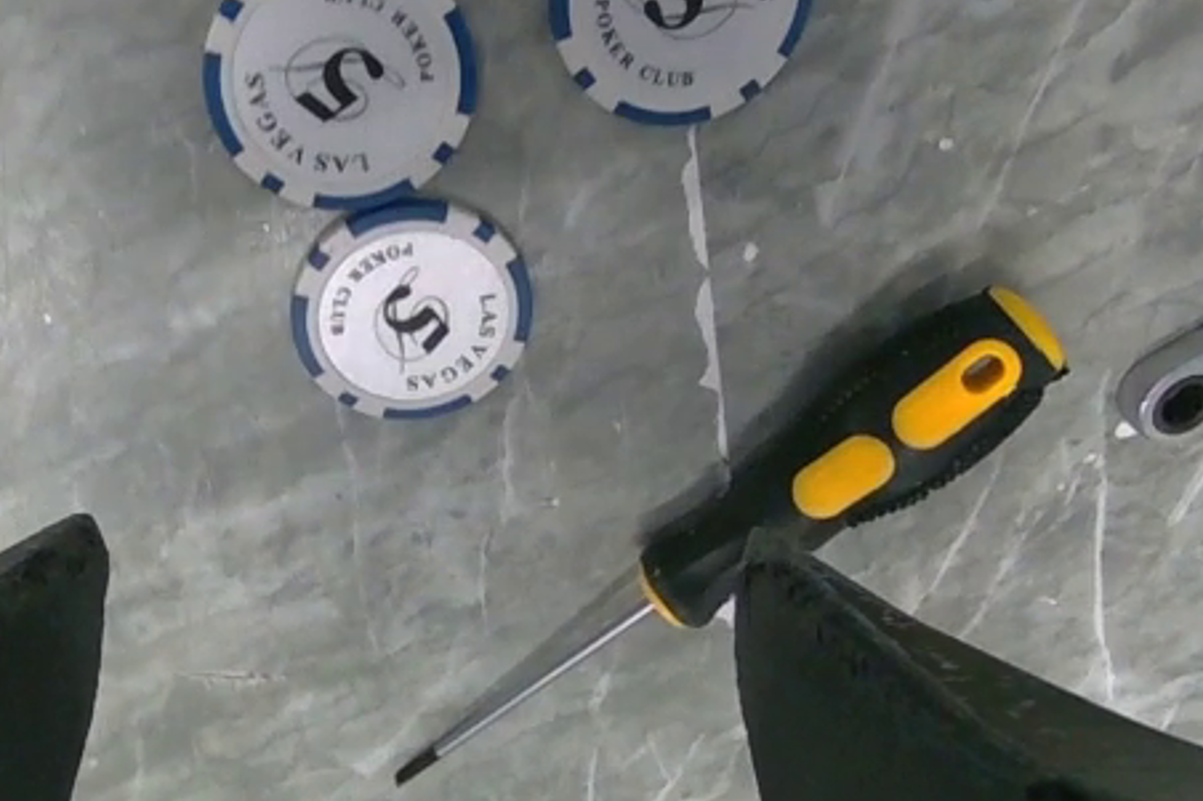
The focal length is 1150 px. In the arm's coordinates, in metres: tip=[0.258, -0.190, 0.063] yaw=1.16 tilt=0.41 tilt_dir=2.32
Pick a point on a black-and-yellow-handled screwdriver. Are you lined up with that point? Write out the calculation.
Black-and-yellow-handled screwdriver: pixel (863, 443)
Where the gripper would land: (381, 358)
Error right in the picture ≈ 0.081 m
Error up in the picture ≈ -0.013 m
Picture right, in the arm's axes = (cos(yaw), sin(yaw)) = (cos(1.16), sin(1.16)) = (0.399, 0.917)
Picture up, in the arm's axes = (-sin(yaw), cos(yaw)) = (-0.917, 0.399)
Move = error right * picture right + error up * picture up = 0.081 * (0.399, 0.917) + (-0.013) * (-0.917, 0.399) = (0.044, 0.069) m
Target = tip + move = (0.258, -0.190) + (0.044, 0.069) = (0.302, -0.121) m
Distance to move = sqrt(0.044^2 + 0.069^2) = 0.082 m
Lined up (within 0.02 m)? 0.082 >= 0.02, so no
